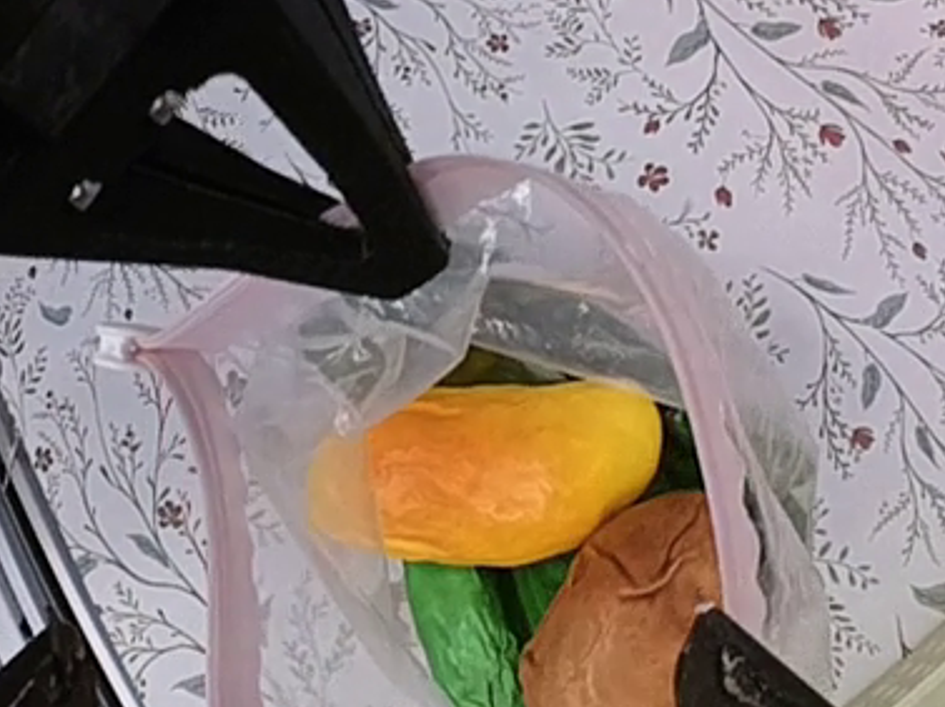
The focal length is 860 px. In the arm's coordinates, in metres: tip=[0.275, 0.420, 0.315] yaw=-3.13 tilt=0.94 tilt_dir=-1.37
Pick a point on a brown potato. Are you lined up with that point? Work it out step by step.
Brown potato: at (600, 660)
Where the gripper would land if lowered straight down: (524, 637)
Error right in the image: about 0.023 m
Error up in the image: about -0.009 m
Image right, in the arm's axes = (cos(yaw), sin(yaw)) = (cos(-3.13), sin(-3.13)) = (-1.000, -0.012)
Image up, in the arm's axes = (-sin(yaw), cos(yaw)) = (0.012, -1.000)
Move = error right * image right + error up * image up = 0.023 * (-1.000, -0.012) + (-0.009) * (0.012, -1.000) = (-0.023, 0.009) m
Target = tip + move = (0.275, 0.420) + (-0.023, 0.009) = (0.252, 0.429) m
Length of the move = sqrt((-0.023)^2 + 0.009^2) = 0.025 m
Lined up (within 0.02 m)? 0.025 >= 0.02, so no
